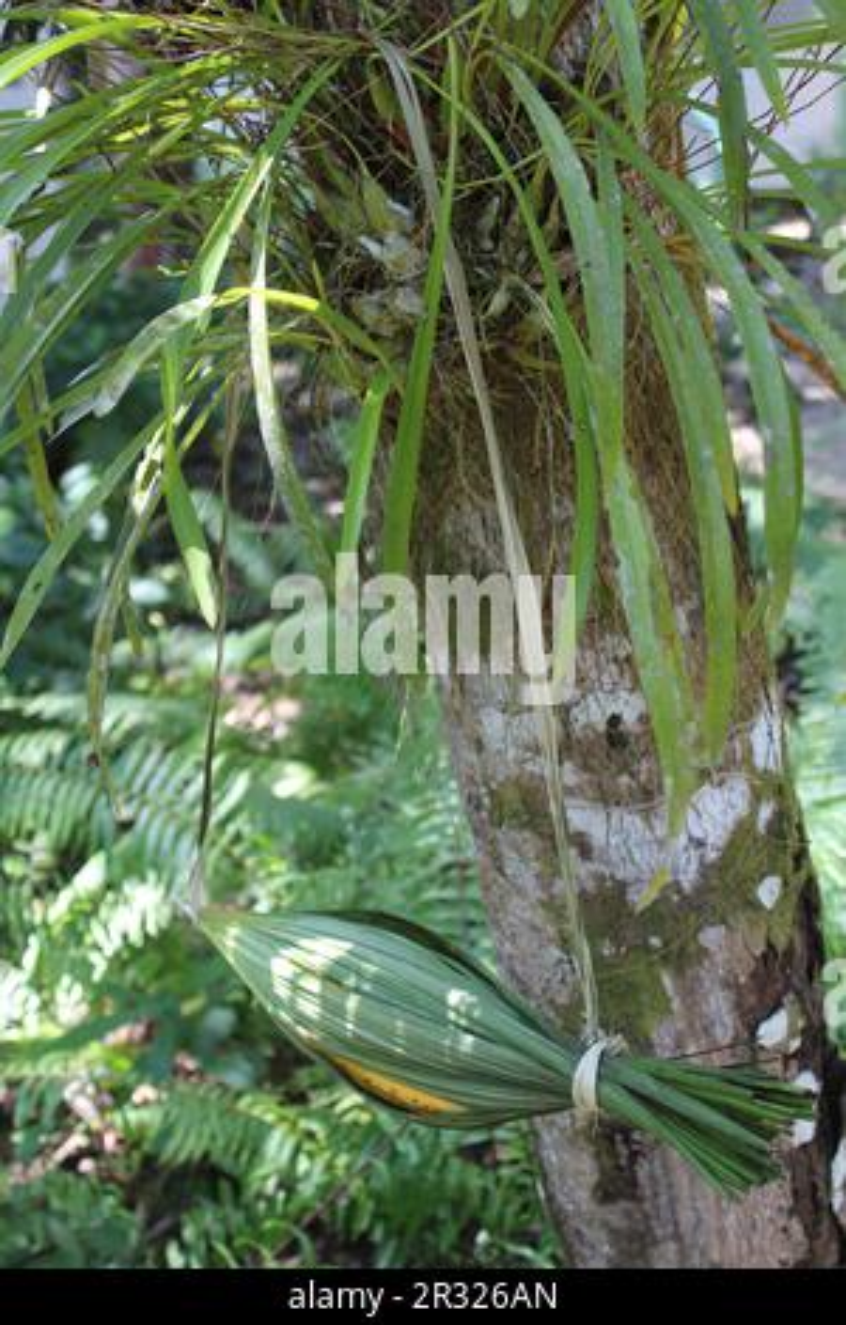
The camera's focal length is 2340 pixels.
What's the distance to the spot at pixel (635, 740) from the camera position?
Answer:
1.50 m
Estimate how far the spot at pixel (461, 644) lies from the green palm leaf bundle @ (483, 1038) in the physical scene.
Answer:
0.28 m
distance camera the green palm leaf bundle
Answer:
1.34 m
